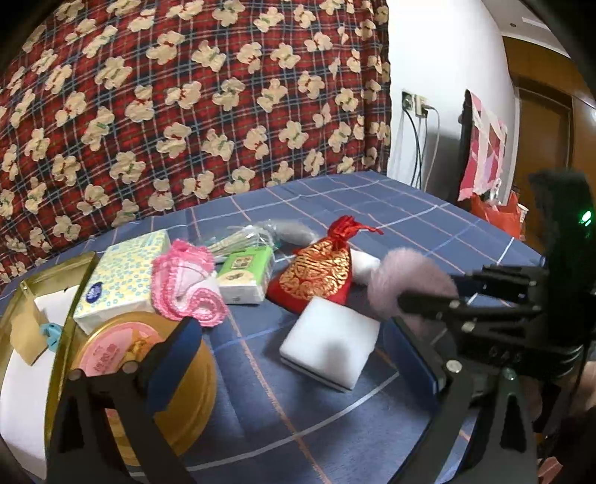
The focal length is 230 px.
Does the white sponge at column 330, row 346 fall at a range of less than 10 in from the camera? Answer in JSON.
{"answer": true}
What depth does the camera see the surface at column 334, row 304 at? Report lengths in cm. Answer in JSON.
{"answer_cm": 17}
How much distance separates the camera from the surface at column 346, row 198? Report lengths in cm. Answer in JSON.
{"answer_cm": 45}
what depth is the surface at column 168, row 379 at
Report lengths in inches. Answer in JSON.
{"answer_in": 3}
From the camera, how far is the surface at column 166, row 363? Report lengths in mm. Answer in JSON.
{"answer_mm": 73}
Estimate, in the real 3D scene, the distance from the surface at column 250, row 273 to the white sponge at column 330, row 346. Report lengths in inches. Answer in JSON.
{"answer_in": 4}
